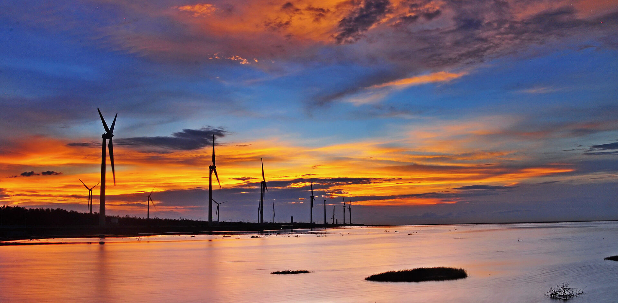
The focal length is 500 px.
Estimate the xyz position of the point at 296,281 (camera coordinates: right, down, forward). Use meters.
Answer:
(-0.87, 9.40, 36.09)

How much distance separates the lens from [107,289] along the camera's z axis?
108 feet

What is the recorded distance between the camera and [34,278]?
125 feet

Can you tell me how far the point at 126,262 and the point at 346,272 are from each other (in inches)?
988

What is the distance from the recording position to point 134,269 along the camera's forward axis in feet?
151

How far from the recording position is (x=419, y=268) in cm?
4291

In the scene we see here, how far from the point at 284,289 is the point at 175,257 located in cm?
3365

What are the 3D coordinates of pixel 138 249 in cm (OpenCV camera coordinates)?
(-2649, 1518, 7769)

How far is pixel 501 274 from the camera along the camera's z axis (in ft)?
137

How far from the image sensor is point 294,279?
122 ft

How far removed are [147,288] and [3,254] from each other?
42.3 metres

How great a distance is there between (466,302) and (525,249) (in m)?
54.8

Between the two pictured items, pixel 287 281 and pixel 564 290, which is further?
pixel 287 281

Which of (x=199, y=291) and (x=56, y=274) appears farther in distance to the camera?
(x=56, y=274)

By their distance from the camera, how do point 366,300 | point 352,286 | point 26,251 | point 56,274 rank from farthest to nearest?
point 26,251, point 56,274, point 352,286, point 366,300

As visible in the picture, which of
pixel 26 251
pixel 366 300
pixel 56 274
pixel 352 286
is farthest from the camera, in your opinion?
pixel 26 251

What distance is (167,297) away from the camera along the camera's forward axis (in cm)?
2953

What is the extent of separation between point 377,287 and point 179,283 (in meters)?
14.2

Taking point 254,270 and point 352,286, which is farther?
point 254,270

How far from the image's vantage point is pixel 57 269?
45.5 m

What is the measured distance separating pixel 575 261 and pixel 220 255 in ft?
138

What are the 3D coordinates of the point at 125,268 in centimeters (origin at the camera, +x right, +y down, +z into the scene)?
(-1743, 1104, 4744)

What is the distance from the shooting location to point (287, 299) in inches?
1110
